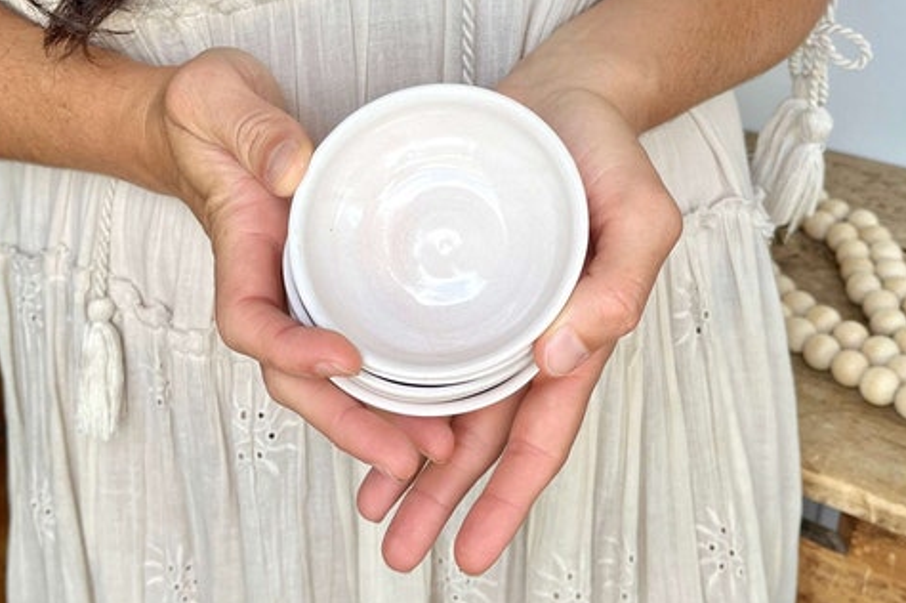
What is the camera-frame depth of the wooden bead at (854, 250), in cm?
104.6
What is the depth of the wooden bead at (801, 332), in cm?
96.2
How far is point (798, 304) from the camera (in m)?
0.994
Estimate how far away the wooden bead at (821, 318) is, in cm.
97.1
